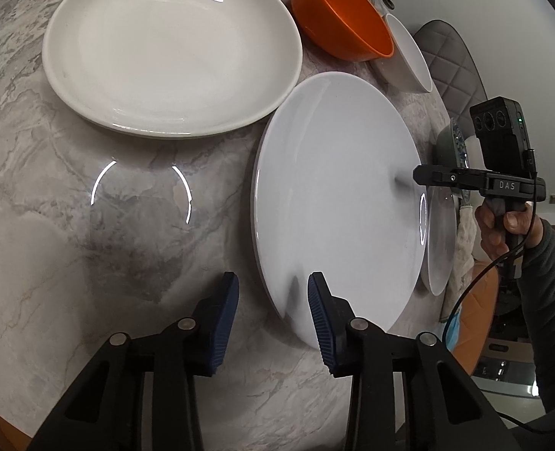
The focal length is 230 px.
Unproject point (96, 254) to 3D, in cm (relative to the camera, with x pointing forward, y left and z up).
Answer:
(8.7, 8.6, -1.5)

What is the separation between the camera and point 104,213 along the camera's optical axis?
0.294 ft

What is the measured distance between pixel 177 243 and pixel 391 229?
18.7 cm

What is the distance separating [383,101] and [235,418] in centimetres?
29.1

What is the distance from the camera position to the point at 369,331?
7.2cm

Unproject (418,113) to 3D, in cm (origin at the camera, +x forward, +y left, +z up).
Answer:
(29.9, -23.1, 18.0)

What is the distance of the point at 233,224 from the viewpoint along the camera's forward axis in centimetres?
12.9

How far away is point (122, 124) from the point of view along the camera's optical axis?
0.070 meters

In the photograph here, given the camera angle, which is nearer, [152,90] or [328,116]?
[152,90]

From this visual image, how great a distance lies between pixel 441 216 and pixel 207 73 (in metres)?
0.375

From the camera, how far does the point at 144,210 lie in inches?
3.99

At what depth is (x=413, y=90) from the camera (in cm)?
20.5

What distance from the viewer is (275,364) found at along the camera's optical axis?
0.147 metres

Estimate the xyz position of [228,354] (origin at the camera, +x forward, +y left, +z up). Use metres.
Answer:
(0.127, 0.030, -0.080)

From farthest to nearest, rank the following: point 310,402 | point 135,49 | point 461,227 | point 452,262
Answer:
point 461,227
point 452,262
point 310,402
point 135,49

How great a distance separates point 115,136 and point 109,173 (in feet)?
0.063

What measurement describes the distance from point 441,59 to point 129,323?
0.978 m

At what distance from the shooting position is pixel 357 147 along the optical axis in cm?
17.5

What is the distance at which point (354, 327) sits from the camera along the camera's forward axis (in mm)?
75

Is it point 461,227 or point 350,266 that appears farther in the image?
point 461,227

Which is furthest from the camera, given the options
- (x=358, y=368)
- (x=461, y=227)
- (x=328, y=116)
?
(x=461, y=227)

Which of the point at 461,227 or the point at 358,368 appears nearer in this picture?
the point at 358,368

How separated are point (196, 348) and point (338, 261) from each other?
0.397 ft
